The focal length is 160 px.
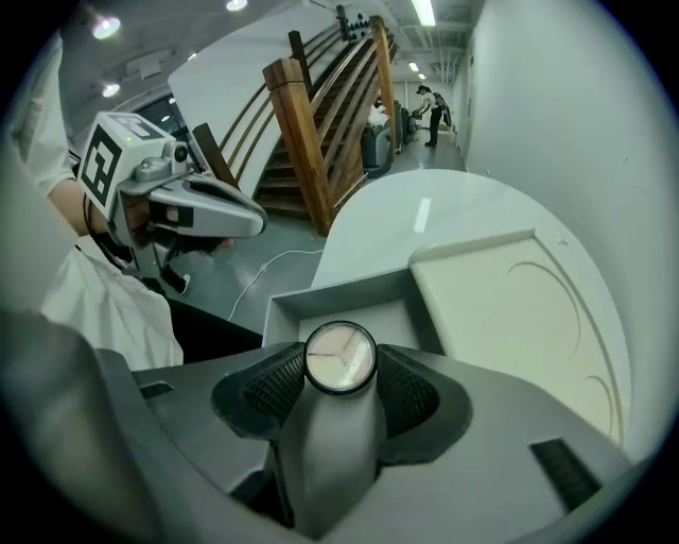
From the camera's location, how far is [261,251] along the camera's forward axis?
1.521 metres

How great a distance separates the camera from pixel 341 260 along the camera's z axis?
0.228 m

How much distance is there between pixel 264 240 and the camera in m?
1.602

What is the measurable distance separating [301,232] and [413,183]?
1.371 m

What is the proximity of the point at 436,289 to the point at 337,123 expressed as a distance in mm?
1751

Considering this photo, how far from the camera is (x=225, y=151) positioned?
55.22 inches

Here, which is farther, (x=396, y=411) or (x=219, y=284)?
(x=219, y=284)

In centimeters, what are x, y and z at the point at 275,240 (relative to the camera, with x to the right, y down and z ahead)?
(-68.8, -28.9, 157.3)

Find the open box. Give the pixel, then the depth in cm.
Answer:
(278,308), 13.5 cm

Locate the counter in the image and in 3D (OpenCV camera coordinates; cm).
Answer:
(424, 214), at (14.8, -9.7, 26.0)

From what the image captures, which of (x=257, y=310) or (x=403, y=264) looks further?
(x=257, y=310)

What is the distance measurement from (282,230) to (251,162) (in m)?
1.150

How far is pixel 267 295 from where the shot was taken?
121.7cm

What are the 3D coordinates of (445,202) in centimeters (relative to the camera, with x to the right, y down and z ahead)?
(20.3, -13.1, 27.2)

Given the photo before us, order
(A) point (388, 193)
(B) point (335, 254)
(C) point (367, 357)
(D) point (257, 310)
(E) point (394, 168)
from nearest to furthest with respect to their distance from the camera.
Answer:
(C) point (367, 357)
(B) point (335, 254)
(A) point (388, 193)
(D) point (257, 310)
(E) point (394, 168)

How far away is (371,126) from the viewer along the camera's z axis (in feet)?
5.022

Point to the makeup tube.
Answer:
[341,357]

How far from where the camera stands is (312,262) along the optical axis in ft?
4.358

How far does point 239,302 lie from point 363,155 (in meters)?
2.178

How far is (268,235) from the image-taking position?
1638mm
